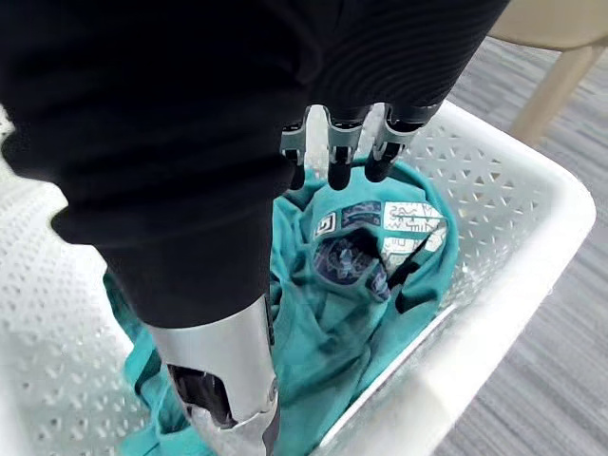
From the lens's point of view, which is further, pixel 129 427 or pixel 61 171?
pixel 129 427

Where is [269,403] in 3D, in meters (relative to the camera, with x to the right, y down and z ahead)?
(-0.007, 0.045, 0.078)

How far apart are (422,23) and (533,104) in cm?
23.2

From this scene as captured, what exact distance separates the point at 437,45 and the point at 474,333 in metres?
0.094

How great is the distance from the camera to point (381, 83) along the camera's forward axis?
70mm

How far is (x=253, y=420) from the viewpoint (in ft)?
0.246

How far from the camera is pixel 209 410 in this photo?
6.8 centimetres

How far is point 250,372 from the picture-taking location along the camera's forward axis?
7.2cm

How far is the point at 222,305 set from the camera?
6.2 cm

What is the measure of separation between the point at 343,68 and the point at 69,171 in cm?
5.6

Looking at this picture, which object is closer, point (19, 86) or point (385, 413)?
point (19, 86)

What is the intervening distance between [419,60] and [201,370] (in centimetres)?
8.5

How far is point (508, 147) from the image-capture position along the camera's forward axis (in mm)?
166

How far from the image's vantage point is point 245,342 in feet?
0.227

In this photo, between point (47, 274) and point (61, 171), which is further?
point (47, 274)

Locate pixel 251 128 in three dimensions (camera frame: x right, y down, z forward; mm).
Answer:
(-8, -19, 49)

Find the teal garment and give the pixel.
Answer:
(351,286)

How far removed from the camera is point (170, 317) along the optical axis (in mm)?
60
